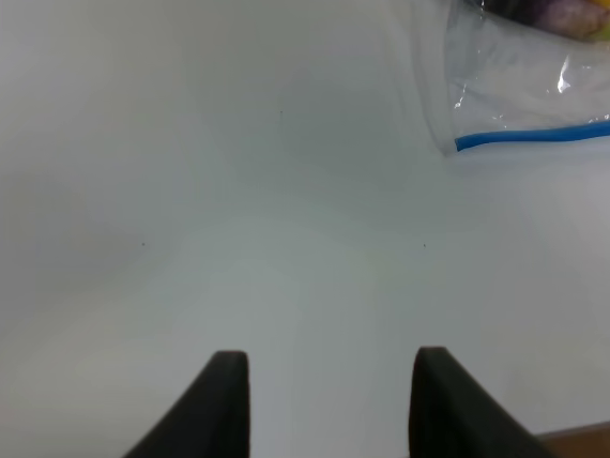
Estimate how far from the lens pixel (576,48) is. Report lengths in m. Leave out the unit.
0.572
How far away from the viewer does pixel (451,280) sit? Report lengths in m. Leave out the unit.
0.422
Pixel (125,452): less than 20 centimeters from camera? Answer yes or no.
No.
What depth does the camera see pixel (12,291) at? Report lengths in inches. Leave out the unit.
15.5
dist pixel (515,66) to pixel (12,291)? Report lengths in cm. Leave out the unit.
42.4
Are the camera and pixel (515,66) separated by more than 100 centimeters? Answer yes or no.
No.
